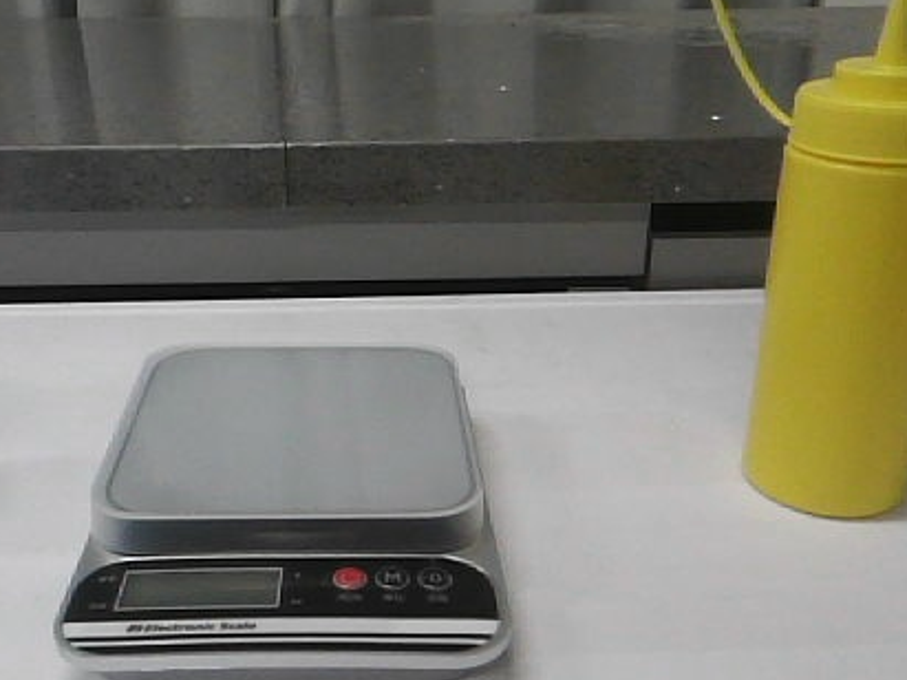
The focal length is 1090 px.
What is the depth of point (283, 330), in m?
0.625
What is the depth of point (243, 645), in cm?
33.5
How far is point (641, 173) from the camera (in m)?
0.627
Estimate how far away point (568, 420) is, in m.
0.511
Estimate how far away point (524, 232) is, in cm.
66.2
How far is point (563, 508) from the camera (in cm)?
44.0
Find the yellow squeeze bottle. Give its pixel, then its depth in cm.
(866, 226), 38.9 cm
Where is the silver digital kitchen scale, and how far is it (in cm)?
(263, 515), 37.8 cm
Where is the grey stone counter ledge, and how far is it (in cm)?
(471, 109), 129.1 cm
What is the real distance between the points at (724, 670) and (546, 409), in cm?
18.9
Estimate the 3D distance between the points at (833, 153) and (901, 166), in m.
0.023
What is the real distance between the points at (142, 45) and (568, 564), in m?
0.985
